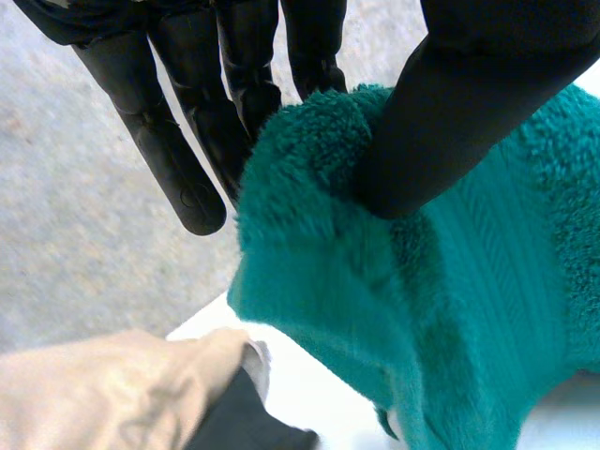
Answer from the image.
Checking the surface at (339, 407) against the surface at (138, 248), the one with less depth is the surface at (339, 407).
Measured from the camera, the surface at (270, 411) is 12.7 inches away.
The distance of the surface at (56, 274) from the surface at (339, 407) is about 19.9 inches.
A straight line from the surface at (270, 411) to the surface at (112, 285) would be 16.0 inches long.
